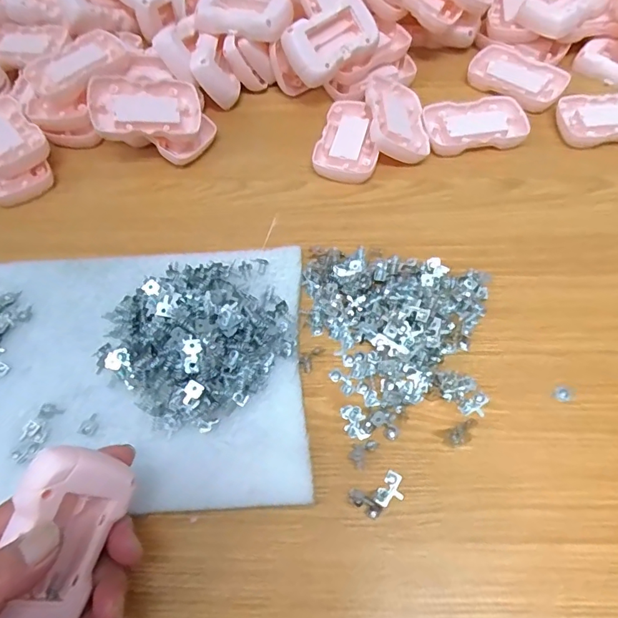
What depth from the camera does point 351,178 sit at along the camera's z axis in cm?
41.5

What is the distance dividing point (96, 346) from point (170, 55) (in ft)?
0.893

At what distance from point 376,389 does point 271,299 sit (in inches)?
3.83

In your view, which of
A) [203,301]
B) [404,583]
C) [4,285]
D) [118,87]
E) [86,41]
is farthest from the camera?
[86,41]

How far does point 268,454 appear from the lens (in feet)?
0.968

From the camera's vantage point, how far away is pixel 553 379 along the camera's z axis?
0.322 m

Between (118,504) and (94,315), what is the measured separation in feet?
0.499

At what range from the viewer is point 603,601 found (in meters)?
0.257

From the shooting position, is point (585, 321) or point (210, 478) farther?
point (585, 321)

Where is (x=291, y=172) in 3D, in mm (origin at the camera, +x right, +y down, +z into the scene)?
(-15, -123, 431)

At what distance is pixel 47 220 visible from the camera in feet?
1.406

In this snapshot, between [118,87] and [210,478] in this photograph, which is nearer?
[210,478]

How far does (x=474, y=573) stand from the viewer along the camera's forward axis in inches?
10.49

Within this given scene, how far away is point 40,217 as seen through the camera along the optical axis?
1.409 ft

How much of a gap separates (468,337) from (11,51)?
528mm

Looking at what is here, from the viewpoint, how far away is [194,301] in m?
0.332

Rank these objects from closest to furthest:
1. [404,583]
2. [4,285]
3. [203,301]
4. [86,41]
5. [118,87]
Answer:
[404,583], [203,301], [4,285], [118,87], [86,41]

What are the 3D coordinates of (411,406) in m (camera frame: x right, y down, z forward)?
(0.066, 0.063, 0.312)

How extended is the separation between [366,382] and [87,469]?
17.4 centimetres

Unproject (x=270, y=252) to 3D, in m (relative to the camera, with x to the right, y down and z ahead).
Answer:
(-0.030, -0.044, 0.375)

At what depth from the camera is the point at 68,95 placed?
0.436 meters

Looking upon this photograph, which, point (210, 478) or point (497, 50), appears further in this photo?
point (497, 50)

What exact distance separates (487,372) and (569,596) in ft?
0.429
